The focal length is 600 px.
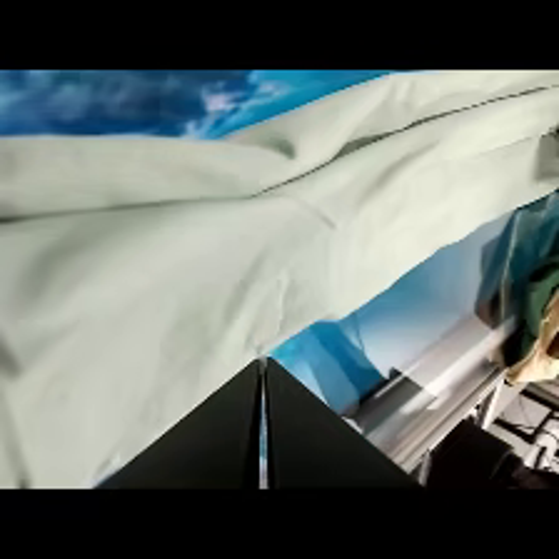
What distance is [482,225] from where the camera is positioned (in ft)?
2.136

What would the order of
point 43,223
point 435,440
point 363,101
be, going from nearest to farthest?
point 43,223
point 363,101
point 435,440

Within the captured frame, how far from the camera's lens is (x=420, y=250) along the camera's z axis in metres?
0.553

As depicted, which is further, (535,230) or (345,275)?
(535,230)

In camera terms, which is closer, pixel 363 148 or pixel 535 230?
pixel 363 148

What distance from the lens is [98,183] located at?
0.279 m

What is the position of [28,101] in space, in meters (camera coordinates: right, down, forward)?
(-0.093, -0.076, 0.242)

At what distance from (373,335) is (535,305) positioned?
395mm

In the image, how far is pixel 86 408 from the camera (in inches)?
13.17

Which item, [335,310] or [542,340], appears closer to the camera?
[335,310]

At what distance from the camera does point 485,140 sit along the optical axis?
1.784 feet

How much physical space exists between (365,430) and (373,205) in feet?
0.905

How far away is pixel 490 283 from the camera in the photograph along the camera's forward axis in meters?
0.759

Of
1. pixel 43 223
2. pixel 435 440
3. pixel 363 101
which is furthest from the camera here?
pixel 435 440

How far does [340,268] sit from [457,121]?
0.528 ft

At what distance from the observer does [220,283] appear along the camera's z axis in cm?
37.5

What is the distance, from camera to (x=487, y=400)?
2.972 ft

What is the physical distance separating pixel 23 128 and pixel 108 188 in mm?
50

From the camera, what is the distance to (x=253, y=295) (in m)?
0.398

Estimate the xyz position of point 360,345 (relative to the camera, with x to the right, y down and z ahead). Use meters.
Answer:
(0.095, 0.053, 0.567)

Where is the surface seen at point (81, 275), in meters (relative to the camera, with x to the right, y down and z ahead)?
(-0.087, -0.007, 0.291)

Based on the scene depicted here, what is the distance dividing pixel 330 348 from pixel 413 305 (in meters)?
0.135

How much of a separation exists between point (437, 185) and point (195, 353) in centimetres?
27.6
